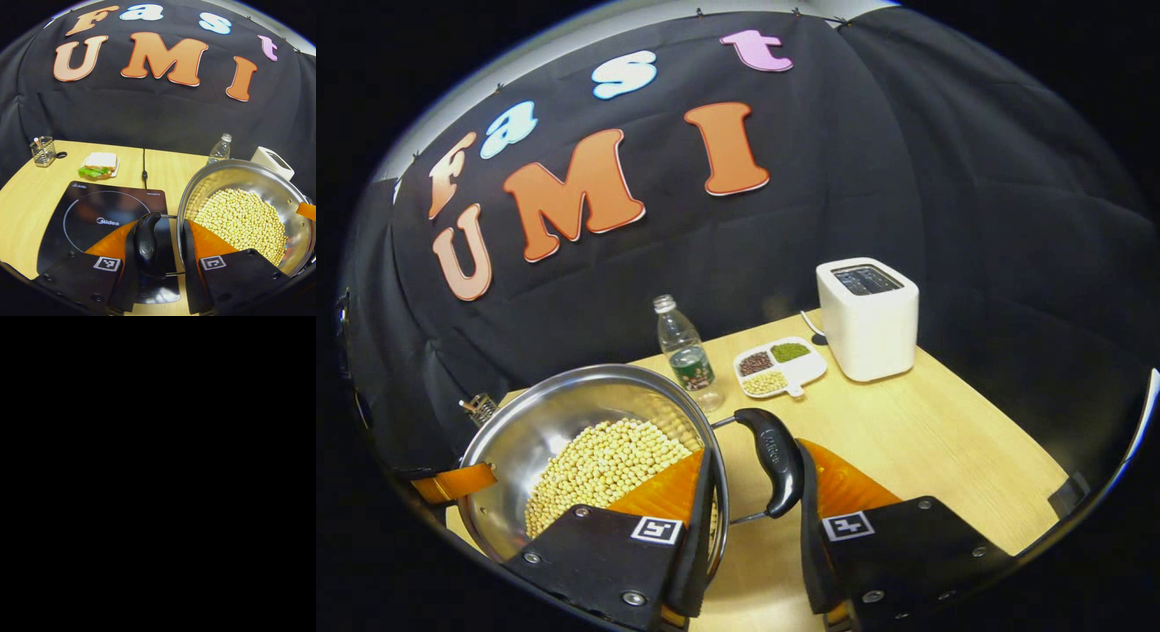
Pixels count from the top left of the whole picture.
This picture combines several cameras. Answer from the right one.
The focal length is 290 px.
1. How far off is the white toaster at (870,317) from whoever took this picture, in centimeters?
34.7 centimeters
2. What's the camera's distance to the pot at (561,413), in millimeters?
215 millimeters
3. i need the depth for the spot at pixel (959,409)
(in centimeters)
28.0 centimeters
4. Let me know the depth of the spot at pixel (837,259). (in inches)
29.1 inches
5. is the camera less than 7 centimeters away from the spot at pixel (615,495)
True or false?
False
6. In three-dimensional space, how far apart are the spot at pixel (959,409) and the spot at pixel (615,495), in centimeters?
42.7 centimeters
